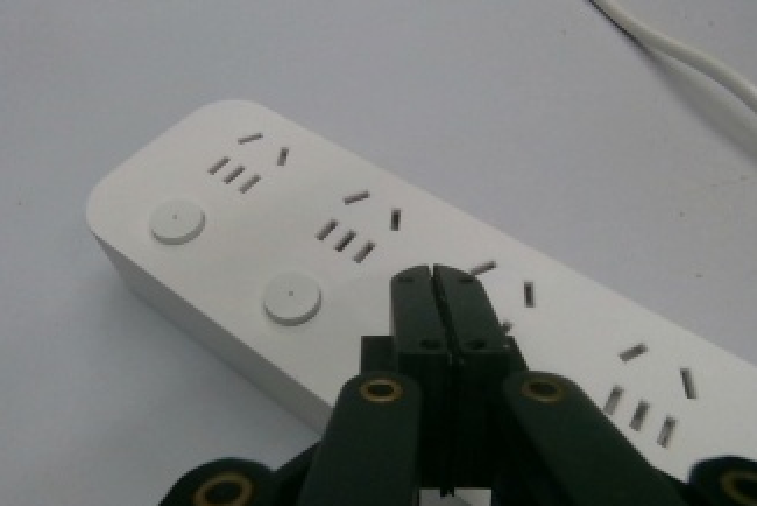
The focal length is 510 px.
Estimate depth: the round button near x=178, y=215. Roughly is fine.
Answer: I'd estimate 14 centimetres.
